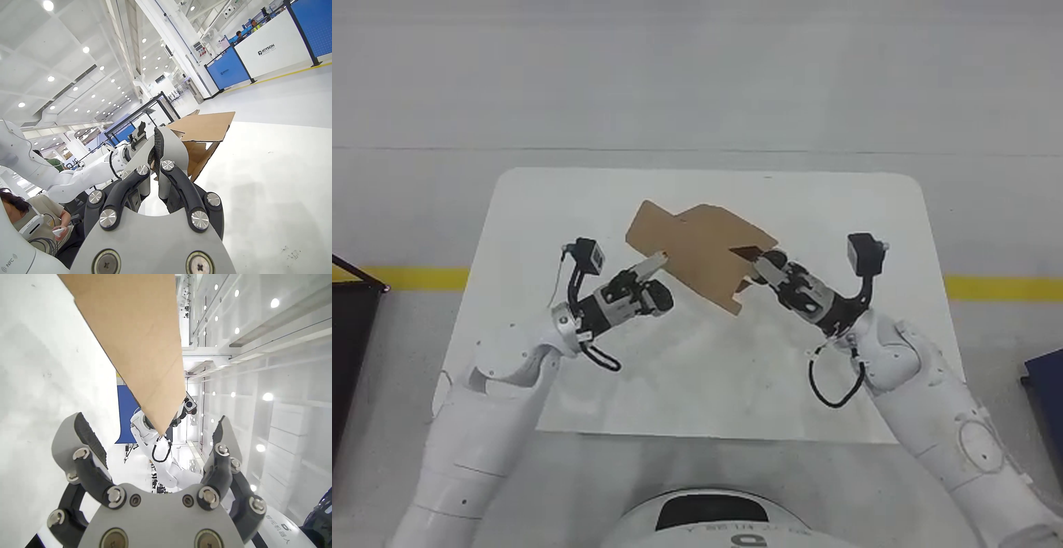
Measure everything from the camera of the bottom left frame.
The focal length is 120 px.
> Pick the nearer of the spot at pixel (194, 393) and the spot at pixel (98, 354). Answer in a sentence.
Of the spot at pixel (194, 393) and the spot at pixel (98, 354), the lower depth value goes to the spot at pixel (98, 354).
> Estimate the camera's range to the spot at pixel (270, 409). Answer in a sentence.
Looking through the camera, the spot at pixel (270, 409) is about 4.37 m away.
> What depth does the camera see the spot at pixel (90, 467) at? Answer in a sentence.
Along the camera's viewing axis, the spot at pixel (90, 467) is 0.07 m out.
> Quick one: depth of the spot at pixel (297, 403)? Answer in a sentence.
The picture puts the spot at pixel (297, 403) at a depth of 3.52 m.
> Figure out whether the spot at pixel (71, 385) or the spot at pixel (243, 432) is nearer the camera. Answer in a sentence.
Between the spot at pixel (243, 432) and the spot at pixel (71, 385), the lens is nearest to the spot at pixel (71, 385).
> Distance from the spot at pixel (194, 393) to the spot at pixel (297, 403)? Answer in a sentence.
The distance from the spot at pixel (297, 403) to the spot at pixel (194, 393) is 5.38 m.
